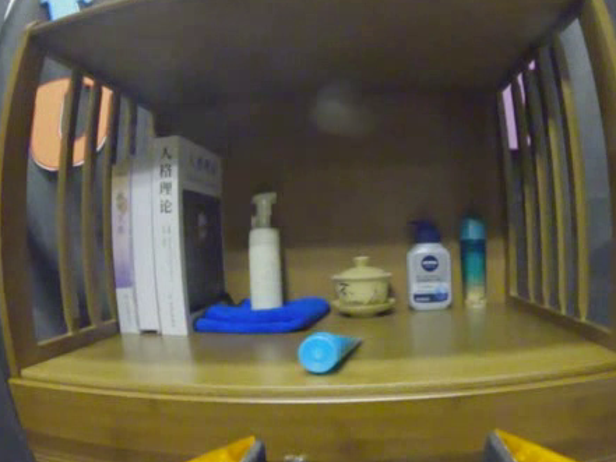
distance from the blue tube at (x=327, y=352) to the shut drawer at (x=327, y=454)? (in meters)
0.092
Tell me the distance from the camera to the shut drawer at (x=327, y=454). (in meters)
0.288
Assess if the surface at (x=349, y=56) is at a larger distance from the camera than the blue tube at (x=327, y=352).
Yes
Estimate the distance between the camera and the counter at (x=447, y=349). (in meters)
0.384
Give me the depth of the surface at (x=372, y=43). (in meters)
0.477
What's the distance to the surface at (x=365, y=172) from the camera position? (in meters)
0.665
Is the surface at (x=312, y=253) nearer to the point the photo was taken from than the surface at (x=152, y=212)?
No
